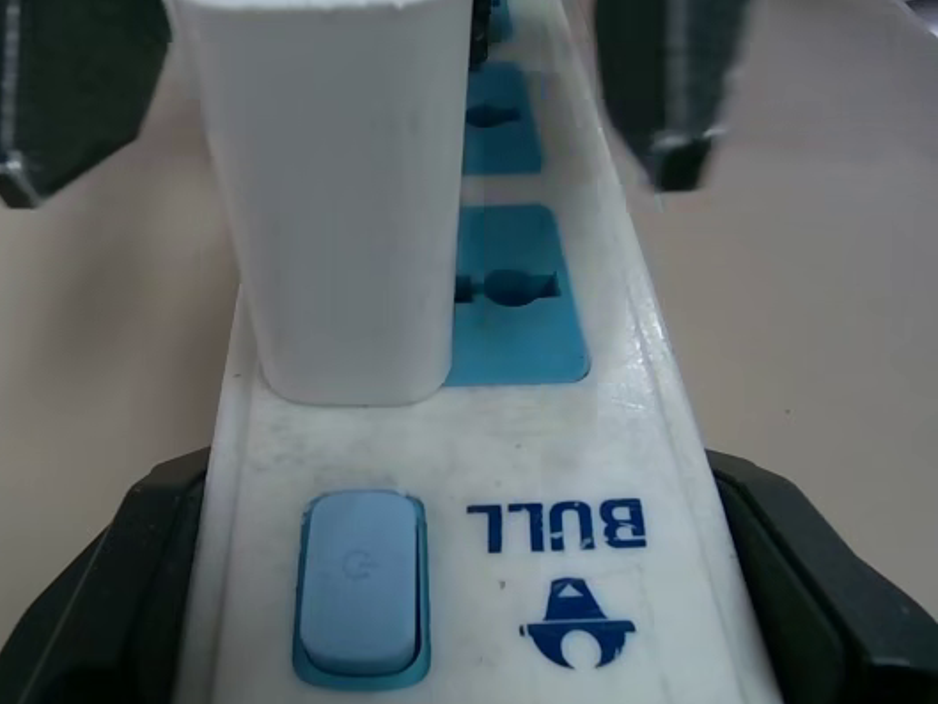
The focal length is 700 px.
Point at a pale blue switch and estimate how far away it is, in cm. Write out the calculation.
Pixel: (362, 587)
Edge pixels: (361, 490), (361, 688)
Size in the image = 688 - 490 = 198 px
Real size ≈ 1.9 cm
Distance = focal length · real size / size in the image = 700 · 1.9 / 198 = 6.7 cm
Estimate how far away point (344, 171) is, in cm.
5.9
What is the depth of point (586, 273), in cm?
9.2
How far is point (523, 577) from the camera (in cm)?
7.0
